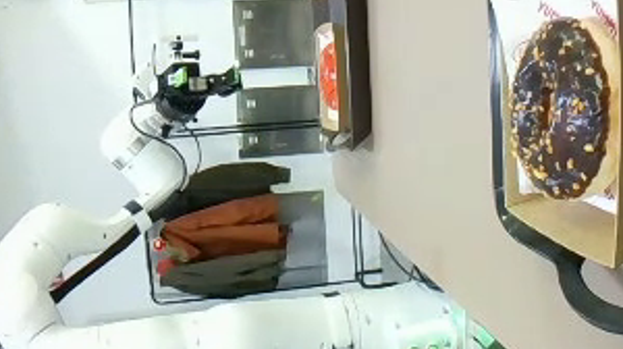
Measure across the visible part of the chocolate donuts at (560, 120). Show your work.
Physical span ≈ 9.2 cm
Endpoints: (560, 17), (560, 198)
Span in the image = 198 - 17 = 181 px
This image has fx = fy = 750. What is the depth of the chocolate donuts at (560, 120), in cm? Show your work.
Depth = focal length · physical span / span in the image = 750 · 9.2 / 181 = 38.1 cm
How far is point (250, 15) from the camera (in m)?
4.427
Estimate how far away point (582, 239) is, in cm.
36.1
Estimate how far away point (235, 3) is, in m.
4.411
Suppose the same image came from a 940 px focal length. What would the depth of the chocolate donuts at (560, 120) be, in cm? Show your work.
Depth = focal length · physical span / span in the image = 940 · 9.2 / 181 = 47.8 cm
